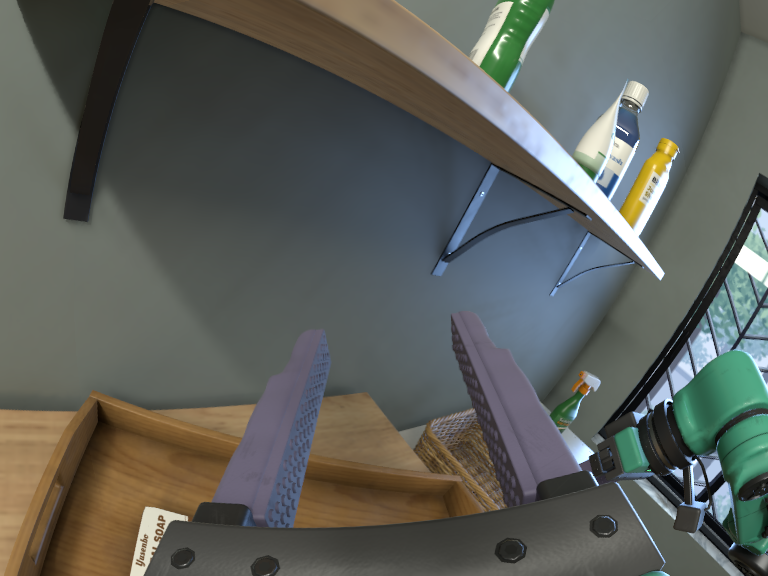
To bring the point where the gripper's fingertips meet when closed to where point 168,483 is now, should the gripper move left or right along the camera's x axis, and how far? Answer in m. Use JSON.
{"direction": "left", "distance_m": 0.218}

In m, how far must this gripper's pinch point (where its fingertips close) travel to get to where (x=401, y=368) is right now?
0.550

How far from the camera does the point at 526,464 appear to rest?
0.249ft

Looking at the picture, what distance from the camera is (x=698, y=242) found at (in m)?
1.179

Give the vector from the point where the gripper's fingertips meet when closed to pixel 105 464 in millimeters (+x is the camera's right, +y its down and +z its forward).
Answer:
(-278, 153, 129)

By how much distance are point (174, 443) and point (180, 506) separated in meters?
0.075

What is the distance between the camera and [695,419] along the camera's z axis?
0.246m

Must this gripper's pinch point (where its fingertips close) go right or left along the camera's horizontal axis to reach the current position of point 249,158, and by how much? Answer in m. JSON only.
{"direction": "left", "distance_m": 0.125}

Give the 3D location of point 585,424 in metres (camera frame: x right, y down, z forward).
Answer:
(0.854, 0.579, 1.457)

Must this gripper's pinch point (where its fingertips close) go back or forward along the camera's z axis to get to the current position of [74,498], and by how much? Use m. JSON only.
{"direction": "forward", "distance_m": 0.079}

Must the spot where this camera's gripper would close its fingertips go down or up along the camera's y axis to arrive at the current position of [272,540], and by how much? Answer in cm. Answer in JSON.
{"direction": "down", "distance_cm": 1.9}

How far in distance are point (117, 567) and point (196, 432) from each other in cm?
16.6

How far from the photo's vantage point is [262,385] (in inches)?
20.33

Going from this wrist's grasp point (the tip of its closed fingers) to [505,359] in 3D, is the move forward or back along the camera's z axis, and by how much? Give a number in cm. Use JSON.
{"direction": "back", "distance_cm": 4.7}

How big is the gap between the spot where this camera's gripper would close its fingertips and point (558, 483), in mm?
107

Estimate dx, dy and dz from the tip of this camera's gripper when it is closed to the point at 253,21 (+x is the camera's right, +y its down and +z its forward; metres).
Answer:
(-0.078, -0.175, 0.016)

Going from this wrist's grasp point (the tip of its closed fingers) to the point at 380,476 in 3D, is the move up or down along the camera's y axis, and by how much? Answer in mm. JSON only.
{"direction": "down", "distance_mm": 203}

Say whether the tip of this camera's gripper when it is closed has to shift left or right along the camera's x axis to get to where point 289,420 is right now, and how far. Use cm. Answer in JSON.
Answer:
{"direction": "left", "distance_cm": 2.9}

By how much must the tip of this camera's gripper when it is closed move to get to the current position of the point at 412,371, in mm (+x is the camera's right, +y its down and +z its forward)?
(51, 136, 565)

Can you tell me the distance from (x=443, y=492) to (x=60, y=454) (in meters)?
0.450
